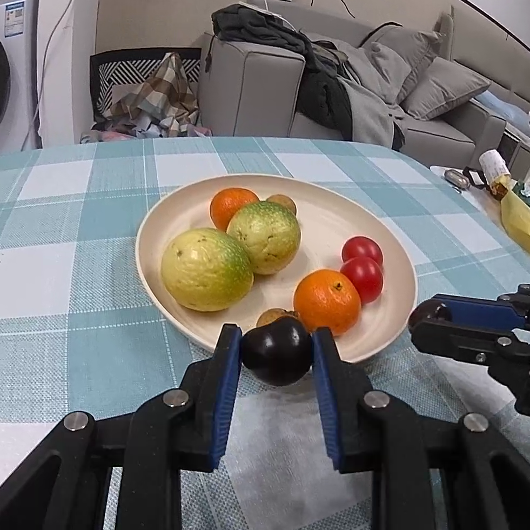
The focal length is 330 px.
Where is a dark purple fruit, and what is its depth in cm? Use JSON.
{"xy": [276, 349], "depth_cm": 11.0}
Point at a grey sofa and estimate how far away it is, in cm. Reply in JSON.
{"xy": [252, 91], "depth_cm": 85.3}
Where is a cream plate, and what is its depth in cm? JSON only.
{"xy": [393, 240], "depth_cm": 25.7}
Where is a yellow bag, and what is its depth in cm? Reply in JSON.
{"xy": [528, 223], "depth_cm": 51.6}
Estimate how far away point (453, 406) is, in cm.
17.2
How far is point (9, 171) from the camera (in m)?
0.284
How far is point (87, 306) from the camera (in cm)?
18.4
